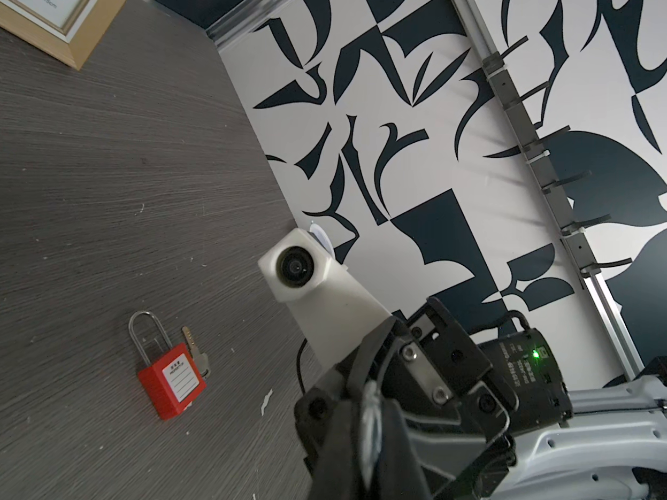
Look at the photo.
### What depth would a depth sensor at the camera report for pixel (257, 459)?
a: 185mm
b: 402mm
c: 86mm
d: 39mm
b

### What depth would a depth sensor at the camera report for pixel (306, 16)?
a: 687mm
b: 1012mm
a

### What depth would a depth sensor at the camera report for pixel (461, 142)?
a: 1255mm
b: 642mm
b

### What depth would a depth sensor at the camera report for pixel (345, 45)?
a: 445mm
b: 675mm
b

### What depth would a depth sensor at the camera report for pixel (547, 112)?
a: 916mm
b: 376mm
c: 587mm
c

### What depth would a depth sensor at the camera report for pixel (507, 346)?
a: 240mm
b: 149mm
a

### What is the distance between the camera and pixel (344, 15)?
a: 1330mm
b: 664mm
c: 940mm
b

